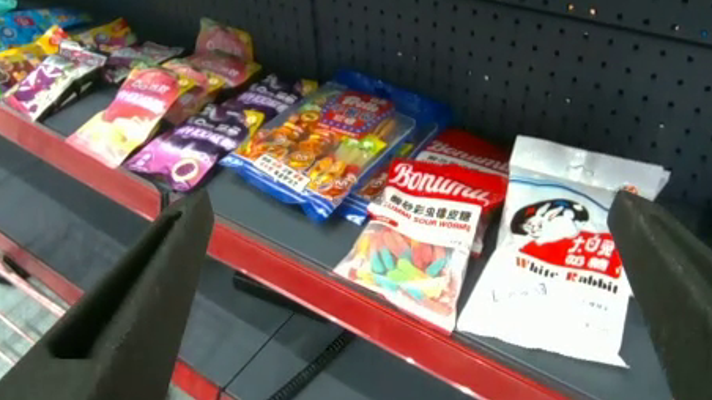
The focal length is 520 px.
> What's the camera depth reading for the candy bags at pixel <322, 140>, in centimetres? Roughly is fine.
61
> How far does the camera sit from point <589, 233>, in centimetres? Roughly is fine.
46
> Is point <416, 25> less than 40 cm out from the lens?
Nope.
